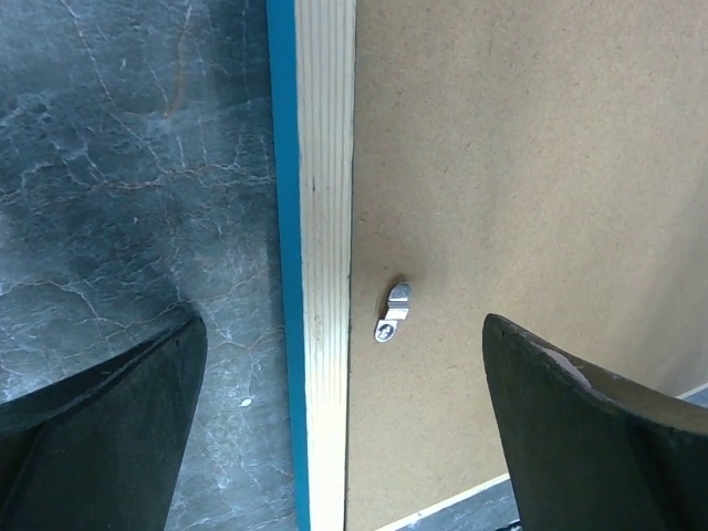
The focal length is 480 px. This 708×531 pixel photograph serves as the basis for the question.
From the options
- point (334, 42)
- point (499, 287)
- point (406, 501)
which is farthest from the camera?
point (406, 501)

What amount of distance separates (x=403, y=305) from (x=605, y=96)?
0.305ft

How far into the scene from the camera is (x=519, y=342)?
4.64 inches

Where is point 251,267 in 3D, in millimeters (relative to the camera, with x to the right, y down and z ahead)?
(-32, 1, 149)

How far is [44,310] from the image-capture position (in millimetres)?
128

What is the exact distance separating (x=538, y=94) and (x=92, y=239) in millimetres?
131

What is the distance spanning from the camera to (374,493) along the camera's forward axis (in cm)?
20.4

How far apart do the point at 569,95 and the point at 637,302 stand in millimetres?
124

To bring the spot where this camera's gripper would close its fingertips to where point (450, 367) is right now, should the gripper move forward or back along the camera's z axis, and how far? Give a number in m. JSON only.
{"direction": "forward", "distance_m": 0.035}

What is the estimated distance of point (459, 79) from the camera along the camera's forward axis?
127 millimetres

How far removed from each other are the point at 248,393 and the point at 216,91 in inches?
4.15

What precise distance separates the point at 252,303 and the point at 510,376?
0.269 feet

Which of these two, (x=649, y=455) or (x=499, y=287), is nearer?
(x=649, y=455)

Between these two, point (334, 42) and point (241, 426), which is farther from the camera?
point (241, 426)

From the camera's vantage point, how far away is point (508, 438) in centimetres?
12.5

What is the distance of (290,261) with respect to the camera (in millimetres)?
141

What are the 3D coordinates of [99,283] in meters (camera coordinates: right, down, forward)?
(-0.070, 0.005, 0.130)

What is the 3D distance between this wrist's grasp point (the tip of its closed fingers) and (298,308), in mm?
15

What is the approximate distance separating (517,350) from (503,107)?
0.069 metres

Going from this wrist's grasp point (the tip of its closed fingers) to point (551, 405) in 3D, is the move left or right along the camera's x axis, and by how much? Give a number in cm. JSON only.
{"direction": "right", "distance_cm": 4.4}

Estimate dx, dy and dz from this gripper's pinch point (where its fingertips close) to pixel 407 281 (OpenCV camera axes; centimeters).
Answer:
(2.1, -1.4, 0.5)

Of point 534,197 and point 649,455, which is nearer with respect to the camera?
point 649,455

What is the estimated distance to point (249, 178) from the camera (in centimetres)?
13.5

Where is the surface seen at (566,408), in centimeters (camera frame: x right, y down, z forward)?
(4.1, 2.7, 9.1)

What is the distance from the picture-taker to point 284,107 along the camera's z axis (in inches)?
4.65

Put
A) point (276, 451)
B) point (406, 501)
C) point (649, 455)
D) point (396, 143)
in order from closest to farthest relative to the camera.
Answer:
point (649, 455) < point (396, 143) < point (276, 451) < point (406, 501)

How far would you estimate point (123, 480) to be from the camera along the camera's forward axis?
0.093 m
